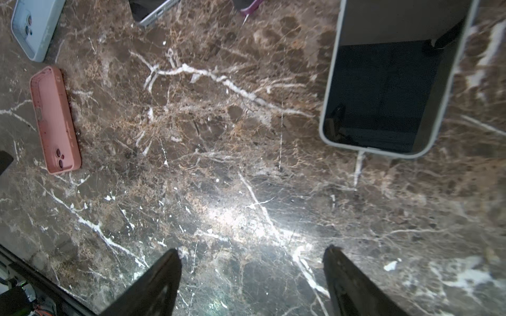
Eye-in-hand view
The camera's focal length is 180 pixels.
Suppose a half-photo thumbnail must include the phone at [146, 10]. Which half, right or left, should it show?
left

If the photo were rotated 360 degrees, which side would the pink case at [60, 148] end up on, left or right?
left

